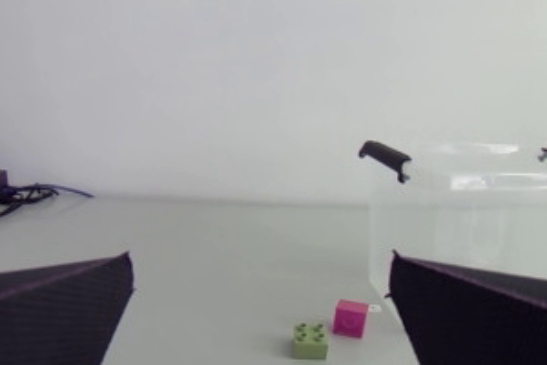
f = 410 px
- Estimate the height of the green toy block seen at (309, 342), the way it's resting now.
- In this pose, the height of the green toy block seen at (309, 342) is 2.3 cm.
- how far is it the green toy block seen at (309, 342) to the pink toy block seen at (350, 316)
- The direct distance between the green toy block seen at (309, 342) and the pink toy block seen at (350, 316) works out to 5.9 cm.
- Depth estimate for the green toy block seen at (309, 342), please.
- From the lens, the green toy block seen at (309, 342) is about 34.8 cm away.
